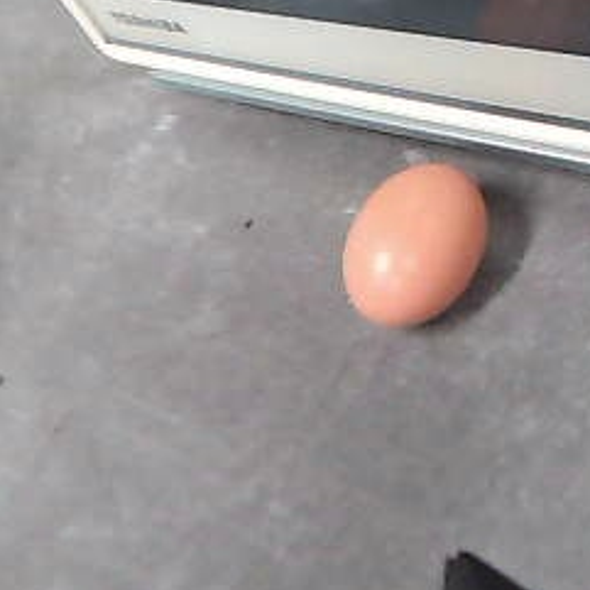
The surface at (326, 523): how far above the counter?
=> About 0.0 cm.
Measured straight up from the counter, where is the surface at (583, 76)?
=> About 5.8 cm.
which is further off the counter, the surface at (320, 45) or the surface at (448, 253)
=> The surface at (320, 45).
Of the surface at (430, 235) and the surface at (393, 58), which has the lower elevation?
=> The surface at (430, 235).
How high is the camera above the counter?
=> About 31.6 cm.
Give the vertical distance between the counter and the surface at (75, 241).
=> About 0.0 cm.
